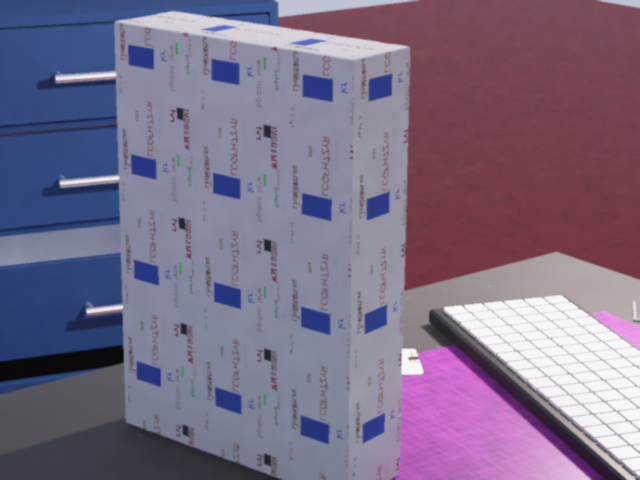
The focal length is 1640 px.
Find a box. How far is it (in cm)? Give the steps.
Location: (264, 242)
Edge pixels: (251, 467), (262, 25)
Size in pixels = √((262 − 251)² + (467 − 25)²) = 442 px
Physical size ≈ 30.4 cm
Depth = focal length × physical size / size in pixels = 1640 × 30.4 / 442 = 112.8 cm
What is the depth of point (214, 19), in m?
1.131
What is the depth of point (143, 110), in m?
1.122
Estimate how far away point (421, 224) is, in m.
3.819
